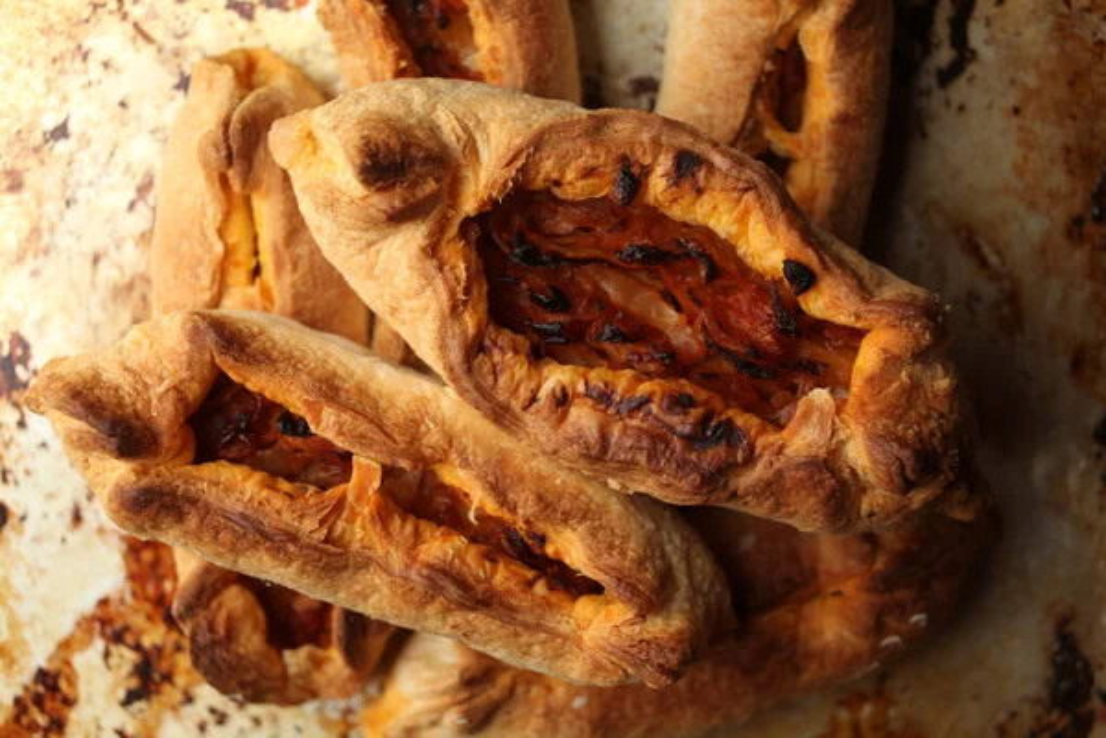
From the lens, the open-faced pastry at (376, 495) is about 15.1 inches away.
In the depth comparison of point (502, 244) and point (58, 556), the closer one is point (502, 244).
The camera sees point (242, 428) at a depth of 15.4 inches.
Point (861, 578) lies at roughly 16.7 inches from the camera.
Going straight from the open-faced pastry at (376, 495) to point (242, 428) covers 1.2 inches.
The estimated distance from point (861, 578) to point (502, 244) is 4.5 inches.
